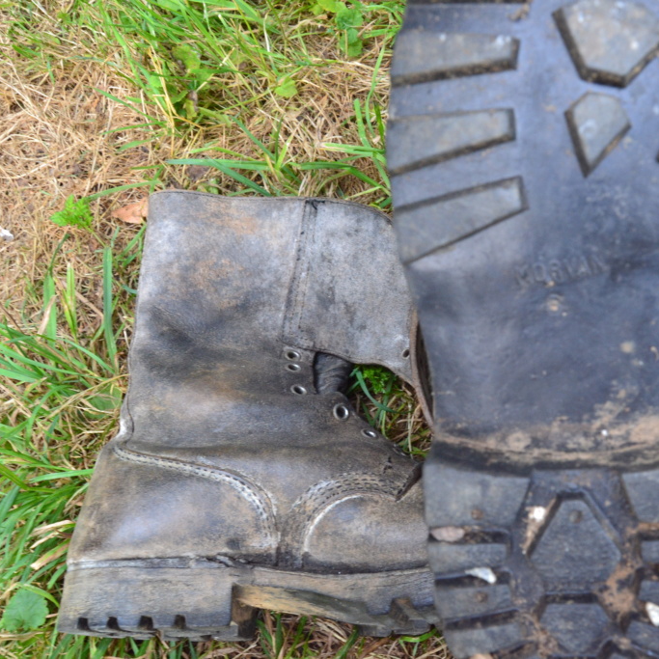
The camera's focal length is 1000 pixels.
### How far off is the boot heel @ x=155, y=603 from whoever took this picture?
It's 45.5 cm away.

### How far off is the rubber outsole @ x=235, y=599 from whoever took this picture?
It's 46.0 cm away.

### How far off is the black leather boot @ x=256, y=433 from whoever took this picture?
It's 48.3 cm away.

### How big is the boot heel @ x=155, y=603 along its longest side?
Estimated 8.8 cm.

